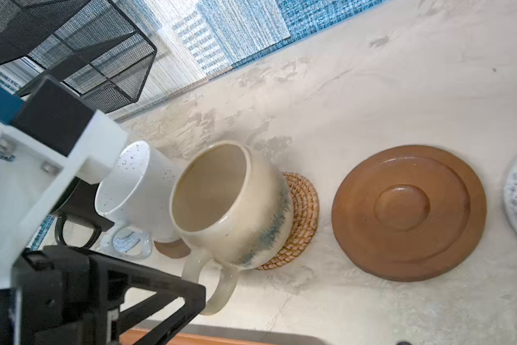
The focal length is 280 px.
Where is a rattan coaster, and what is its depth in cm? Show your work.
Position in the image: (301, 188)
Endpoints: (282, 265), (306, 179)
Size in pixels = sqrt((306 - 282)^2 + (265 - 179)^2) = 89 px
Actual size: about 8.8 cm
Distance from the camera = focal length * actual size / size in pixels = 280 * 8.8 / 89 = 27.7 cm
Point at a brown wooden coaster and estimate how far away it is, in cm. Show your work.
Position in the image: (410, 202)
Endpoints: (409, 145), (409, 280)
Size in pixels = 280 - 145 = 135 px
Actual size: about 10.8 cm
Distance from the camera = focal length * actual size / size in pixels = 280 * 10.8 / 135 = 22.4 cm
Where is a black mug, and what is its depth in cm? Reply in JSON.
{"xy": [69, 209], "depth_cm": 35.6}
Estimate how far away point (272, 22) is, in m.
0.454
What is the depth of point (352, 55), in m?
0.344
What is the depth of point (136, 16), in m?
0.506
